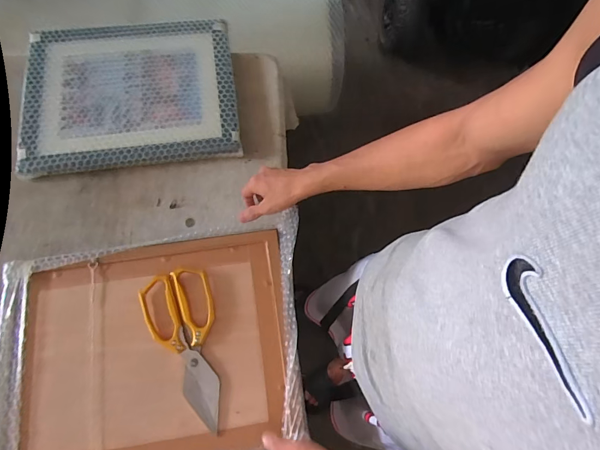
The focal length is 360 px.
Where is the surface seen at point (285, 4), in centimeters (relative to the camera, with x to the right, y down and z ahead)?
(-3.5, -53.1, 86.4)

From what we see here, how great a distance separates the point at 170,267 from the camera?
553mm

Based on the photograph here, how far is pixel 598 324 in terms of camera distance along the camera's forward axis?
0.510 feet

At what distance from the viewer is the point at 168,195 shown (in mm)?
620

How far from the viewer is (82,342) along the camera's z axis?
1.687ft

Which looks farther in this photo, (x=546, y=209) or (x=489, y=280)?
(x=489, y=280)

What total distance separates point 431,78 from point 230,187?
1324 millimetres

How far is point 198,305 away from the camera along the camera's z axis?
20.97 inches

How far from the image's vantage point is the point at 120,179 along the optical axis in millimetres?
618

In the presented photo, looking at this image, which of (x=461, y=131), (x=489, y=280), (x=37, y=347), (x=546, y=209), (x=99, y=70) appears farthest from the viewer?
(x=99, y=70)

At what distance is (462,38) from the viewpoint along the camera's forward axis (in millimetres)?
1481

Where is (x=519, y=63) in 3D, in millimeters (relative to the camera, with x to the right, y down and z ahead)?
(946, -696, 1553)

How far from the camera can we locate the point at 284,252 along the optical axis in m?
0.546

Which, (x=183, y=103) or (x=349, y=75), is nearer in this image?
(x=183, y=103)

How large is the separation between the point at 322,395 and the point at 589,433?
1157mm

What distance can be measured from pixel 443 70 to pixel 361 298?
1456 mm

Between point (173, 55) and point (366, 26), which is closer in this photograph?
point (173, 55)

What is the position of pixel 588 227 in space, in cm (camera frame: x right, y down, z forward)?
(12.8, 0.1, 16.0)

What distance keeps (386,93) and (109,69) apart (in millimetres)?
1221

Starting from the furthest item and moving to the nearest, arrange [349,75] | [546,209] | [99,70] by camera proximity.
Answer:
[349,75], [99,70], [546,209]

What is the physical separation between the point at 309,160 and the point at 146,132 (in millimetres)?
1025

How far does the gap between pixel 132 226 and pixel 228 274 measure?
19.0 centimetres

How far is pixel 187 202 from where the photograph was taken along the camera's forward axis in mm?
616
